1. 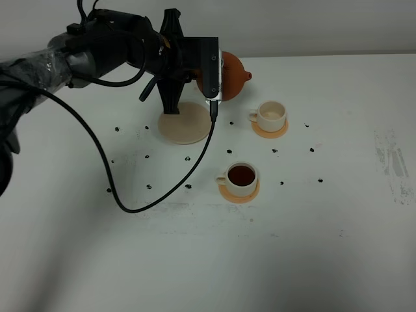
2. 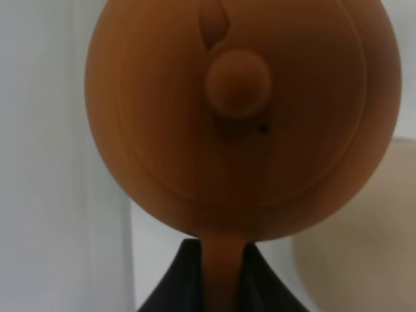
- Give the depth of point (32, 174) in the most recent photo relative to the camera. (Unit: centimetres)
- Approximately 30.8 centimetres.
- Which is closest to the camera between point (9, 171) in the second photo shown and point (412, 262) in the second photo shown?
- Looks like point (412, 262) in the second photo shown.
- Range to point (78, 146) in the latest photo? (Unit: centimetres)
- I'd say 32.3 centimetres.
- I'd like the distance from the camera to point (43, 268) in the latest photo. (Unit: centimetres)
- The camera is 32.4 centimetres from point (43, 268) in the latest photo.
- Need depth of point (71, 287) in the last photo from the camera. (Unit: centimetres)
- I'd say 33.9 centimetres.
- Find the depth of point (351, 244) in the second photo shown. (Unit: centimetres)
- It's roughly 21.8 centimetres from the lens.
